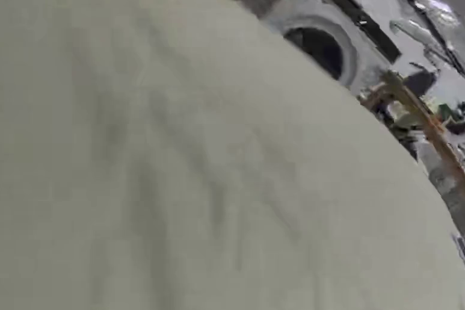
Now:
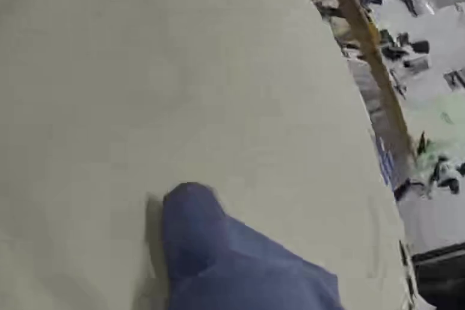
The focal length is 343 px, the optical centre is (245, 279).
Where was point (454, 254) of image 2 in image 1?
out of view
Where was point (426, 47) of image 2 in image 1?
out of view
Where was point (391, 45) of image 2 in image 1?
[453, 119]
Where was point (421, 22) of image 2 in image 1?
out of view
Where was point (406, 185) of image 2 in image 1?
out of view
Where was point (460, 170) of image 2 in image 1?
out of view
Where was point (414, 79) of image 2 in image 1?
out of view
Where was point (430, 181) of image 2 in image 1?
out of view
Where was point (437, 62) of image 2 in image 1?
out of view
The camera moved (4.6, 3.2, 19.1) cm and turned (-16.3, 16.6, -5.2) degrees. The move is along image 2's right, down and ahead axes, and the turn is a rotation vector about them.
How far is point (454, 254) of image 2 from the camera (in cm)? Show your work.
Same point in image 1: out of view, so can't triangulate
Depth by eye ≈ 464.2 cm
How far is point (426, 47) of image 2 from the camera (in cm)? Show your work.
Same point in image 1: out of view, so can't triangulate
Depth by eye ≈ 332.8 cm
